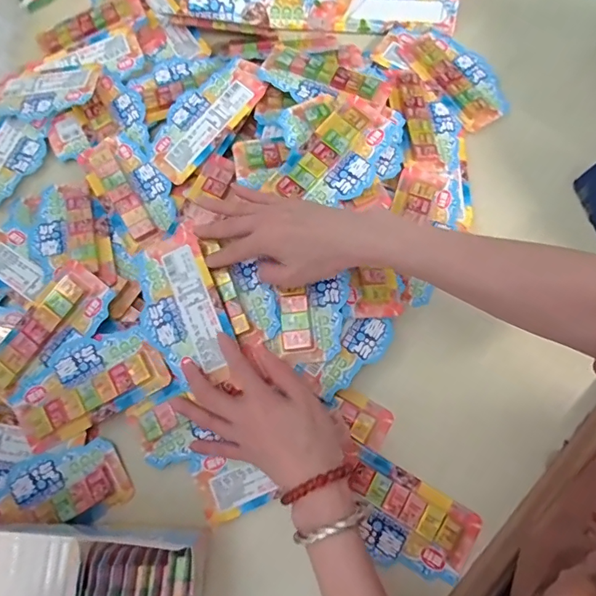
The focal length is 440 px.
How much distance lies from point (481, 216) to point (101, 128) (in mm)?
443

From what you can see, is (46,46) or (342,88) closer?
(342,88)

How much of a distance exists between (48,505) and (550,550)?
0.41 metres

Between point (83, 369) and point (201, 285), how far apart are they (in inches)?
5.38

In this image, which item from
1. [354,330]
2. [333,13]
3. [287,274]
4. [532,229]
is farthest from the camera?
[333,13]

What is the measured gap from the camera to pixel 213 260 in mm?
420

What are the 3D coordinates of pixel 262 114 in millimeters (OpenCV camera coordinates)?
(-40, -207, 499)

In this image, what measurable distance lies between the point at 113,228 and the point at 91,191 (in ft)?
0.17

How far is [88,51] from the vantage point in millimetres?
553

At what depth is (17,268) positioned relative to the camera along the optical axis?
17.73 inches

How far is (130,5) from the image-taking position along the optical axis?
57.0 cm

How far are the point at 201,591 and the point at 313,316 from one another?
255 mm

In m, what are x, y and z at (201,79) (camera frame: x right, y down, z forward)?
(-0.116, -0.263, 0.533)

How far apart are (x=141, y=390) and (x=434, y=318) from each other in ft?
0.98

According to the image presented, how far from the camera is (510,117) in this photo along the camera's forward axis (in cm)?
51.9

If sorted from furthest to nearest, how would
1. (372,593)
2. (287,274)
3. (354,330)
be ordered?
(354,330) > (287,274) > (372,593)

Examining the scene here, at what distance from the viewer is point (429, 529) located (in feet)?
1.25

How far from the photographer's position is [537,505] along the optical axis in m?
0.37

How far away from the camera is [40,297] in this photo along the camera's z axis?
43.7 centimetres

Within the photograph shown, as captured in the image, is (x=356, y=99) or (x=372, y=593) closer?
(x=372, y=593)

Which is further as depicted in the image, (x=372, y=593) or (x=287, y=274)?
(x=287, y=274)

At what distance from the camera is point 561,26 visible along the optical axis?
0.56 meters

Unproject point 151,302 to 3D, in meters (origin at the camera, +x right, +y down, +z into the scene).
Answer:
(-0.140, 0.004, 0.423)
